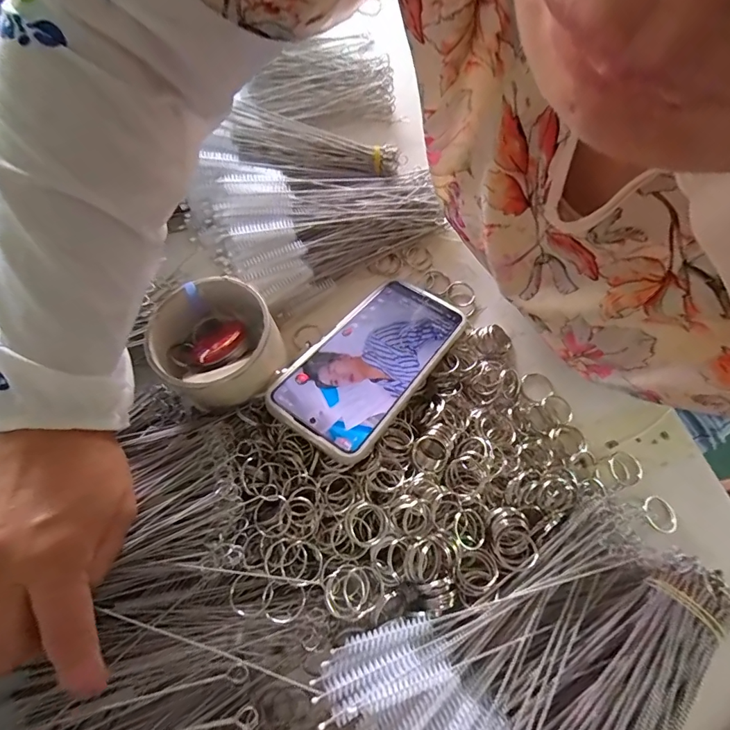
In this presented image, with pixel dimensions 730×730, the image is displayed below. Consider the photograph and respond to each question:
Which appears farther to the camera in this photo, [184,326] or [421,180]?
[421,180]

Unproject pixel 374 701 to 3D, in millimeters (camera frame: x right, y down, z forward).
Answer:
(5, 171, 213)

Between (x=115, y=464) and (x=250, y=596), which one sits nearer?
(x=115, y=464)

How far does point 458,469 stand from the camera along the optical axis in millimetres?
285

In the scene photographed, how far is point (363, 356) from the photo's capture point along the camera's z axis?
0.310 m

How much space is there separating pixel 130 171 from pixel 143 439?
166 millimetres

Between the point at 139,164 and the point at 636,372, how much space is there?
294mm

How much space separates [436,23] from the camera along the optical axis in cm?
18.9

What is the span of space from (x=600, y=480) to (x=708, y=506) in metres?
0.077

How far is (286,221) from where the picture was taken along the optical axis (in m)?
0.340

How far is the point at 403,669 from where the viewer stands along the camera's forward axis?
0.224 metres

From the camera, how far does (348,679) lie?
0.727 feet

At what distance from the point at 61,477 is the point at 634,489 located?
0.357 m

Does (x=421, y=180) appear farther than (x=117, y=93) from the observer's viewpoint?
Yes

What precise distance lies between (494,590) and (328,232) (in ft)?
0.952

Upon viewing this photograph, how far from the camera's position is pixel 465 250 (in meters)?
0.383

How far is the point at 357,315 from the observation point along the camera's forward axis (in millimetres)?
337

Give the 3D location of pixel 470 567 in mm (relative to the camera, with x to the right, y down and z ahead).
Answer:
(68, 131, 271)

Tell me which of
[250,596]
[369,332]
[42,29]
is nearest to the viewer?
[42,29]

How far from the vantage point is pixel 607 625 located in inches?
9.82

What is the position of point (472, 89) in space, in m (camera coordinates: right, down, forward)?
(0.060, -0.155, 0.235)

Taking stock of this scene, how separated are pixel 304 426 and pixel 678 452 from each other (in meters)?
0.276

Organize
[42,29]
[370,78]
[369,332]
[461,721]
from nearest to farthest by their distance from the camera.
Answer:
[42,29]
[461,721]
[369,332]
[370,78]
